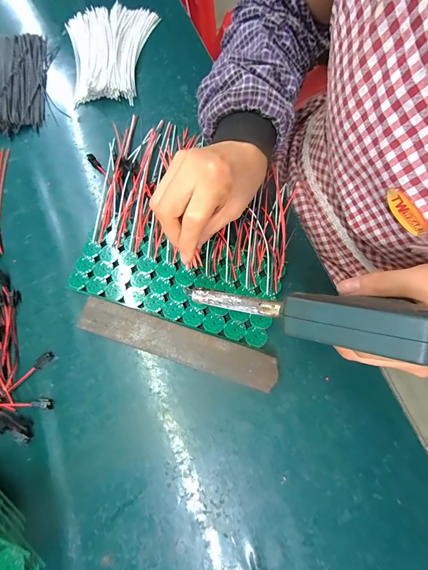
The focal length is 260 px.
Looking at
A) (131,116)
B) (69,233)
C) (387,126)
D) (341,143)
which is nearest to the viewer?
(387,126)

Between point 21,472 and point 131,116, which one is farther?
point 131,116

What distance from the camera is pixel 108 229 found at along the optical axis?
29.2 cm

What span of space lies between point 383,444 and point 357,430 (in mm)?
24

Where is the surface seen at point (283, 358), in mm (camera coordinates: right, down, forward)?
(70, 73, 261)

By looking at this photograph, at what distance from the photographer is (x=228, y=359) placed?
0.247 meters

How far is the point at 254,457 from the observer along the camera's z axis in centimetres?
24.0

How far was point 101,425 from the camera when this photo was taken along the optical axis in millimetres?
250

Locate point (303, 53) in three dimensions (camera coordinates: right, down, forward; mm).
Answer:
(100, -258, 290)

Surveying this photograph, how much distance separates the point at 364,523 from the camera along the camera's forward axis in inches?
8.90

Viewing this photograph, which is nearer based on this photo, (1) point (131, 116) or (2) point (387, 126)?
(2) point (387, 126)

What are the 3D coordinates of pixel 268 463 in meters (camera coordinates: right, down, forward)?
(0.050, 0.163, 0.238)

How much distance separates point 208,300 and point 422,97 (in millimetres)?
191

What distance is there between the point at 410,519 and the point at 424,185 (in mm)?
276

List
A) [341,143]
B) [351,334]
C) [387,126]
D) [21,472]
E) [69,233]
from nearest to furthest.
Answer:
1. [351,334]
2. [387,126]
3. [341,143]
4. [21,472]
5. [69,233]

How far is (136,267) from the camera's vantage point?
0.922ft

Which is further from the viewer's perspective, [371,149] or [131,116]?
[131,116]

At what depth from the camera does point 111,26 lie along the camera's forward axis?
353 mm

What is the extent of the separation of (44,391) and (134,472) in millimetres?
119

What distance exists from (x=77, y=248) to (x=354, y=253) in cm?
32.6

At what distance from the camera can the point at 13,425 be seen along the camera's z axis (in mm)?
247

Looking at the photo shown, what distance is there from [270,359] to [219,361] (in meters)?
0.048

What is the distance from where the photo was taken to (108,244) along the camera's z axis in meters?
0.289
